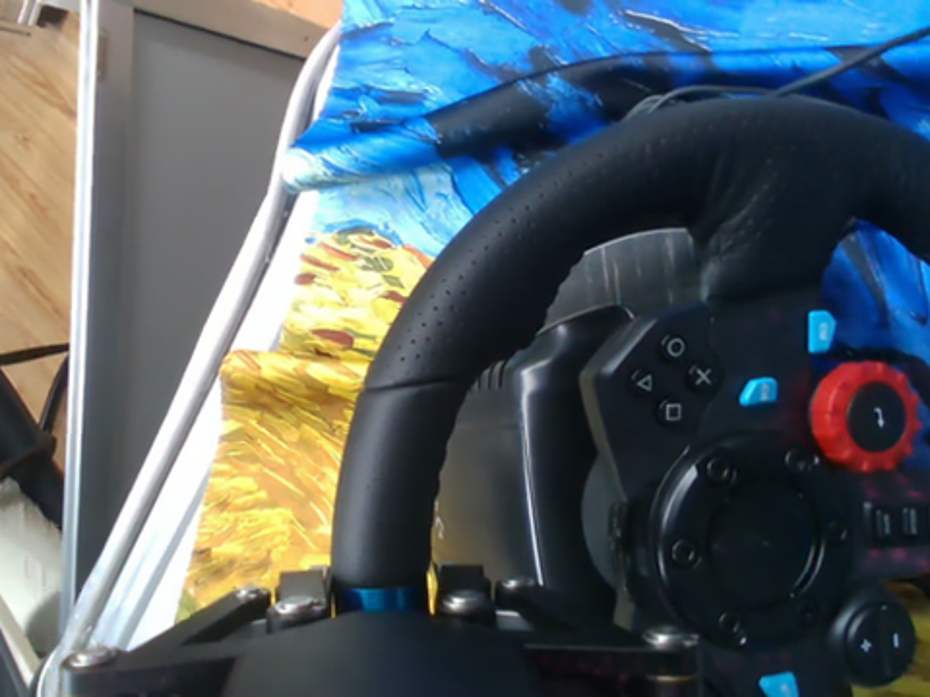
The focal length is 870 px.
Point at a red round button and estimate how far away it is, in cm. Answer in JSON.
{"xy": [863, 407], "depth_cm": 27.5}
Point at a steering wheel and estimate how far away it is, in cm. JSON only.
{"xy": [760, 173], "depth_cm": 25.9}
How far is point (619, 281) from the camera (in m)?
0.299
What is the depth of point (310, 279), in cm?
56.8
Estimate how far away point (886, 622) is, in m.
0.282
